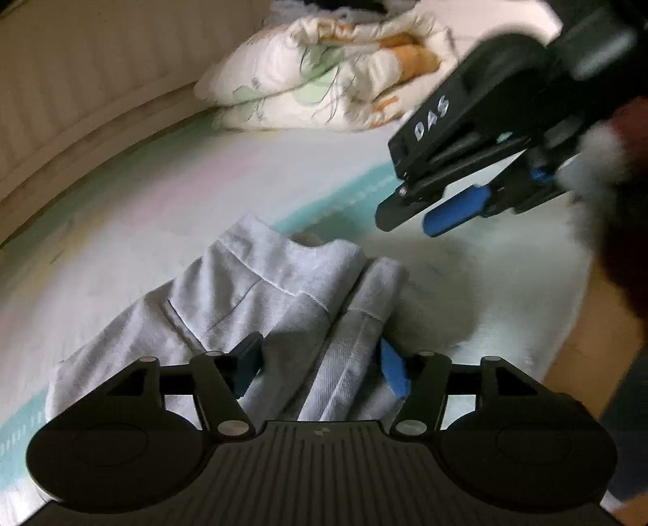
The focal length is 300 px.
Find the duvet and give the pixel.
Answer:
[324, 73]

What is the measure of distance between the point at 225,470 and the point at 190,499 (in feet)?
0.03

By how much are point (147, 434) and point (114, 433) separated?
11 mm

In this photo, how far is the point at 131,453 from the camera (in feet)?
0.15

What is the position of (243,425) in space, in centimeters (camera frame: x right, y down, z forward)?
(-2.0, 3.6, 6.3)

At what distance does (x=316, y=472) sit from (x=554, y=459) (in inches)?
2.02

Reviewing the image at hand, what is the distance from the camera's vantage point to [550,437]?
0.158 feet

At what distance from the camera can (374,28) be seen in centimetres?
42.3

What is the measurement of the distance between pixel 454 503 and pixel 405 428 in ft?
0.08

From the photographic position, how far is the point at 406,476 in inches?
1.88

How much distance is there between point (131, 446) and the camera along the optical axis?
1.87 inches

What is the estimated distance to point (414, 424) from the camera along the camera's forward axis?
6.2 cm

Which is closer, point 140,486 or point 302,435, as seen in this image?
point 140,486

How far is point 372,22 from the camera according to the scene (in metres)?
0.42

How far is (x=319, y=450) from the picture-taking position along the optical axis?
5.5 cm

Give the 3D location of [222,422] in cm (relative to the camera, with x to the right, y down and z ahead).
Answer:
(-2.6, 3.5, 6.2)

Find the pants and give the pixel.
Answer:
[259,308]
